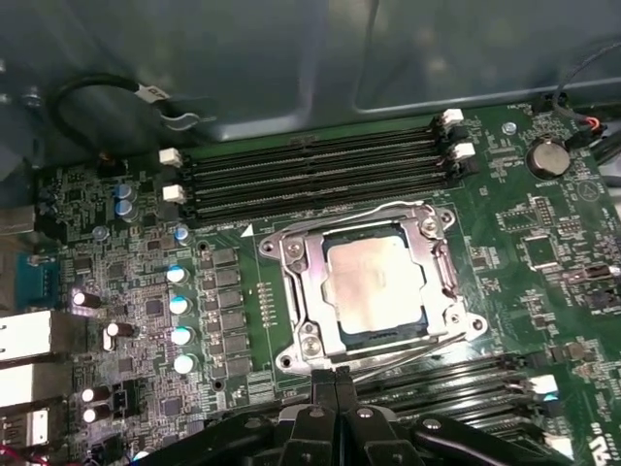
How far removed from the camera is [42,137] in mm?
166

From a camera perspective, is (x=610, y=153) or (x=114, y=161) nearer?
(x=114, y=161)

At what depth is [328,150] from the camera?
0.207 meters

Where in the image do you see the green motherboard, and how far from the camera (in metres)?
[524,208], 0.206 metres

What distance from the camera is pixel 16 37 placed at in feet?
0.425

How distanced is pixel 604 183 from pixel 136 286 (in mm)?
257

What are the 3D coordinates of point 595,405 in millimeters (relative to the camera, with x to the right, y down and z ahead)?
(135, 79, 179)

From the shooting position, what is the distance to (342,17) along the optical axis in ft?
0.482

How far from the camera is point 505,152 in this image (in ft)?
0.706

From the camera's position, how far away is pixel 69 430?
167mm

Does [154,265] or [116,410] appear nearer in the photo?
[116,410]

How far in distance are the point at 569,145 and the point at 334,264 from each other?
0.152 m

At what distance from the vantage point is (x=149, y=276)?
187 mm

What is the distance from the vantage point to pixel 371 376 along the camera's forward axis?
0.581 feet

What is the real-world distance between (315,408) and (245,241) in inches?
3.95

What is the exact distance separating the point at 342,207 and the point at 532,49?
0.120 meters

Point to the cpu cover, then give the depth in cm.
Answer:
[309, 291], 18.3 cm

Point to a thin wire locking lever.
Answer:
[431, 349]

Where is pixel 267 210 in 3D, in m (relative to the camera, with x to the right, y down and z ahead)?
(-0.021, -0.014, 0.197)

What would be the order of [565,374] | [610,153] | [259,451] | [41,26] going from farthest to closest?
[610,153]
[565,374]
[41,26]
[259,451]
